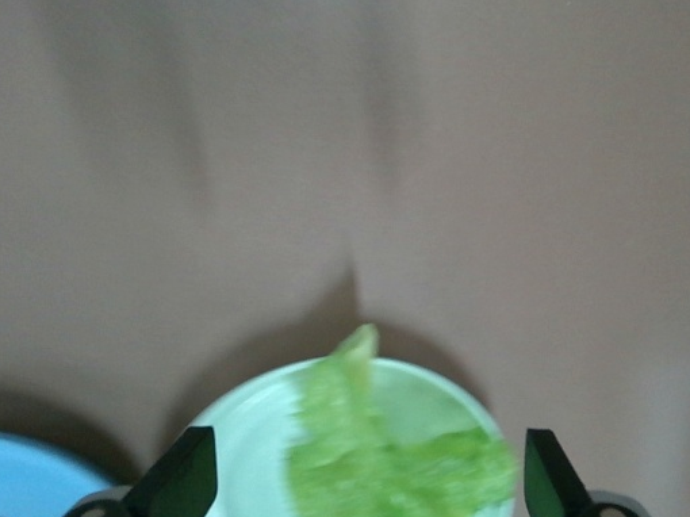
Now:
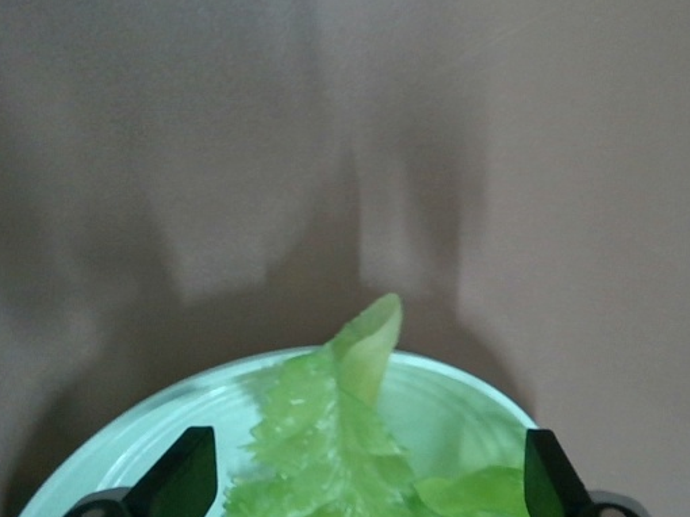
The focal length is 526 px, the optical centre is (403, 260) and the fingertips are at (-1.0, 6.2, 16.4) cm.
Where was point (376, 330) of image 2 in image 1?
[357, 345]
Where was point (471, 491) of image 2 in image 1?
[436, 448]
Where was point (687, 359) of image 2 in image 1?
[601, 359]
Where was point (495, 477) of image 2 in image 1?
[451, 439]
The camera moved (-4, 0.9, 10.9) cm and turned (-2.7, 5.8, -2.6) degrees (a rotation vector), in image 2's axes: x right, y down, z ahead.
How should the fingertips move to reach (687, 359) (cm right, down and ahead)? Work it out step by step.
Match in image 1: (601, 359)
Lens distortion: small
With the camera's turn undone = (601, 359) rotated by (2.7, -5.8, 2.6) degrees = (537, 338)
Disparity in x = 537 - 687 = -150 px
Pixels from centre = 537 - 403 = 134 px
Depth = (focal length * move right - pixels from centre * move ahead) / disparity = (526 * (-4) - 134 * 10.9) / (-150) = (-2104 - 1460.6) / (-150) = -3564.6 / (-150) = 23.8 cm
Right of the camera = (x - centre x) * depth / focal length = (687 - 403) * 23.8 / 526 = 12.9 cm
Down from the camera = (y - centre y) * depth / focal length = (359 - 260) * 23.8 / 526 = 4.5 cm
Offset = (right, down, depth) - fingertips = (12.9, 4.5, 23.8) - (-1.0, 6.2, 16.4) = (13.9, -1.7, 7.4) cm
Between the fingers? no
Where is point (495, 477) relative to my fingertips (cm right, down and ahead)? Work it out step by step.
Match in image 1: (451, 439)
Lens distortion: small
With the camera's turn undone = (451, 439) rotated by (2.7, -5.8, 2.6) degrees = (390, 412)
Disparity in x = 390 - 495 = -105 px
Pixels from centre = 390 - 403 = -13 px
Depth = (focal length * move right - pixels from centre * move ahead) / disparity = (526 * (-4) - (-13) * 10.9) / (-105) = (-2104 - (-141.7)) / (-105) = -1962.3 / (-105) = 18.7 cm
Right of the camera = (x - centre x) * depth / focal length = (495 - 403) * 18.7 / 526 = 3.3 cm
Down from the camera = (y - centre y) * depth / focal length = (477 - 260) * 18.7 / 526 = 7.7 cm
Offset = (right, down, depth) - fingertips = (3.3, 7.7, 18.7) - (-1.0, 6.2, 16.4) = (4.3, 1.5, 2.3) cm
Between the fingers? no
